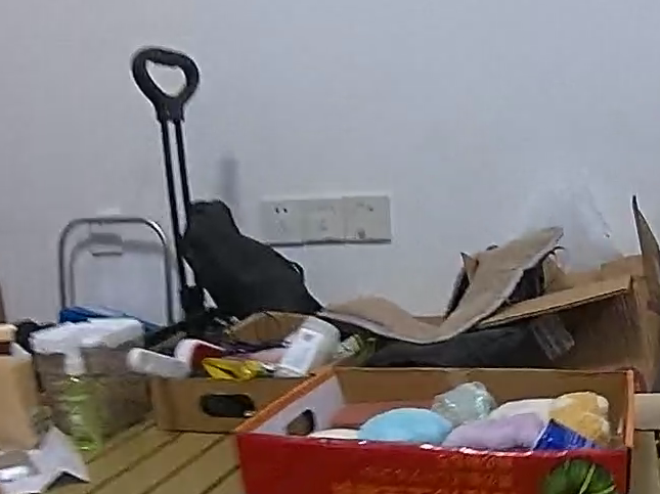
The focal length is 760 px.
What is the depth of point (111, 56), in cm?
144.2
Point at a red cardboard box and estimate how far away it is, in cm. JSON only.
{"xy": [494, 489], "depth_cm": 57.4}
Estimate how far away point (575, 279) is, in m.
1.21
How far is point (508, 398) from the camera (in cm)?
78.6
